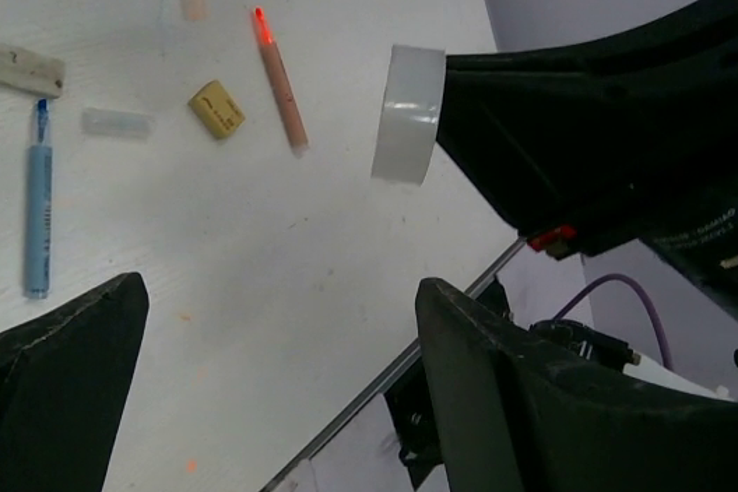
Q: if the hand moves 1.6 inches straight ahead, does it still fall short of the blue pen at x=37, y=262
A: yes
Q: Gripper needs to go left or right to reach the blue pen?
A: left
